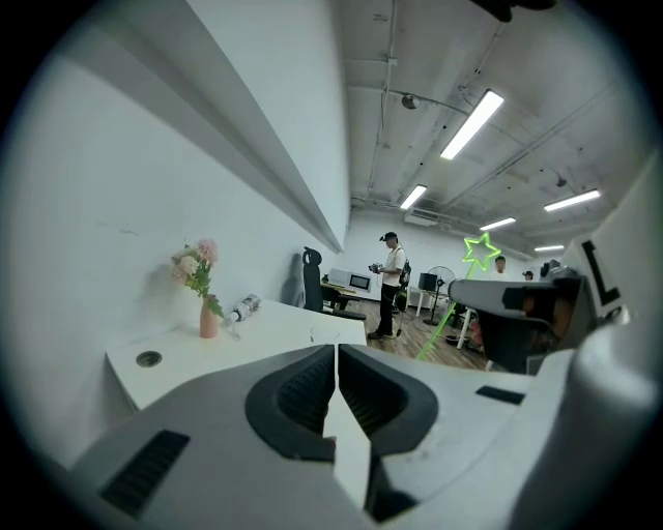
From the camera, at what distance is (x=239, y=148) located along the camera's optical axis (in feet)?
1.597

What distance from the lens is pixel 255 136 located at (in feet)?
1.539

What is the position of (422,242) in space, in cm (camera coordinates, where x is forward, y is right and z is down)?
(482.9, 298.2, -75.9)

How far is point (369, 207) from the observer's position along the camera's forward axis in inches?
198.26

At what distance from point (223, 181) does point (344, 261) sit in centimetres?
470.5

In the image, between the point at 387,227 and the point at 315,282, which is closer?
the point at 315,282

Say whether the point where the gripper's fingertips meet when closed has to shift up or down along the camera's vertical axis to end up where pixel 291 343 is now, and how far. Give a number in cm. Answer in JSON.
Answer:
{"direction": "down", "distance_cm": 21.4}

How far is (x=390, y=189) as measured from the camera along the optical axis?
3959mm

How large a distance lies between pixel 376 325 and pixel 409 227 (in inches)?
141.82

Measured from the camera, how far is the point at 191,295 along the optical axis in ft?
1.334

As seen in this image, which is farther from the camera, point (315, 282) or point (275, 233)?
point (315, 282)

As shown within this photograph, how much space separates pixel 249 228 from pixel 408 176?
12.629 feet

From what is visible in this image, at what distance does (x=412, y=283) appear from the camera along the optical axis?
15.904 ft

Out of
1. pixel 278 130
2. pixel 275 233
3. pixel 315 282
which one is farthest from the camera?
pixel 315 282

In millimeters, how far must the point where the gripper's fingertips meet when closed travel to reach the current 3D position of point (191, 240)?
554

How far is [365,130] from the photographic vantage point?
201.7 cm

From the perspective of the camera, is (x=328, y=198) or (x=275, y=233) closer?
(x=275, y=233)

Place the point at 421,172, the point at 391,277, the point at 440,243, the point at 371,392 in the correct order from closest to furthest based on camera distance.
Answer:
the point at 371,392 → the point at 391,277 → the point at 421,172 → the point at 440,243

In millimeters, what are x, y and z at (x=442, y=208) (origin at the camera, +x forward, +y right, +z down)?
(4252, 3497, -1817)

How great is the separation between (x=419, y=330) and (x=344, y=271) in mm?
2145

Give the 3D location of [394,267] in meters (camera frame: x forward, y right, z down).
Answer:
(2.394, 0.966, 0.037)

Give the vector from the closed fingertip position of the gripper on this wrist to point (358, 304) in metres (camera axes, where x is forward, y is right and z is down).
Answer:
(4.303, 0.731, 1.095)

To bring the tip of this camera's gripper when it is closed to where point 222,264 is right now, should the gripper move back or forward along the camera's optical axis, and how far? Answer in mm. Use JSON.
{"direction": "forward", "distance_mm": 440}

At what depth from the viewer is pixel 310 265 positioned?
4.368ft

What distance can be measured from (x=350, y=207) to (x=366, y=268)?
204.4cm

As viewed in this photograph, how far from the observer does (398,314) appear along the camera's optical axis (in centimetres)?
404.9

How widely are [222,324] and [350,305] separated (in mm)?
3896
